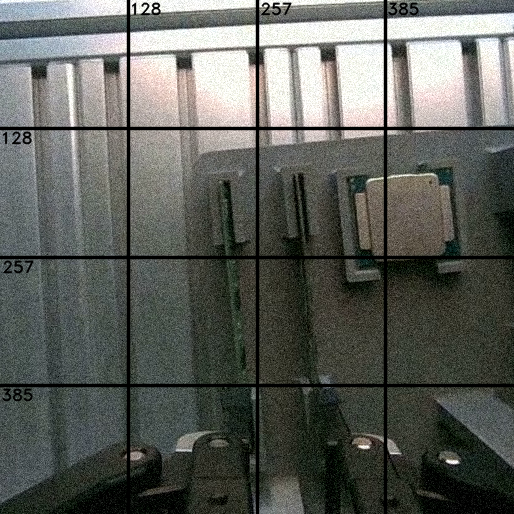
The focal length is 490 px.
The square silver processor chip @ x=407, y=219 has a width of 3.8 cm.
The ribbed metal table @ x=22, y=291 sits 26.4 cm from the camera.
